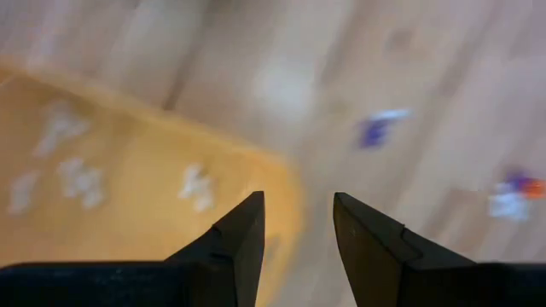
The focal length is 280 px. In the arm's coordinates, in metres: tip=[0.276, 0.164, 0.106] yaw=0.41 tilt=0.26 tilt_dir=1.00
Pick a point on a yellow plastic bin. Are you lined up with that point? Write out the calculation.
Yellow plastic bin: pixel (99, 153)
Where the gripper would land: (257, 152)
Gap right in the image ≈ -0.110 m
Gap up in the image ≈ 0.006 m
Image right, in the arm's axes = (cos(yaw), sin(yaw)) = (cos(0.41), sin(0.41)) = (0.917, 0.399)
Image up, in the arm's axes = (-sin(yaw), cos(yaw)) = (-0.399, 0.917)
Move = gap right × image right + gap up × image up = -0.110 × (0.917, 0.399) + 0.006 × (-0.399, 0.917) = (-0.103, -0.038) m
Target = tip + move = (0.276, 0.164) + (-0.103, -0.038) = (0.173, 0.126) m
Distance to move = √((-0.103)² + (-0.038)²) = 0.110 m
Lined up (within 0.02 m)? 0.110 ≥ 0.02, so no
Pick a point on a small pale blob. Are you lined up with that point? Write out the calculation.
Small pale blob: pixel (23, 184)
Where the gripper would land: (257, 152)
Gap right in the image ≈ -0.157 m
Gap up in the image ≈ -0.012 m
Image right, in the arm's axes = (cos(yaw), sin(yaw)) = (cos(0.41), sin(0.41)) = (0.917, 0.399)
Image up, in the arm's axes = (-sin(yaw), cos(yaw)) = (-0.399, 0.917)
Move = gap right × image right + gap up × image up = -0.157 × (0.917, 0.399) + (-0.012) × (-0.399, 0.917) = (-0.139, -0.074) m
Target = tip + move = (0.276, 0.164) + (-0.139, -0.074) = (0.137, 0.090) m
Distance to move = √((-0.139)² + (-0.074)²) = 0.157 m
Lined up (within 0.02 m)? 0.157 ≥ 0.02, so no
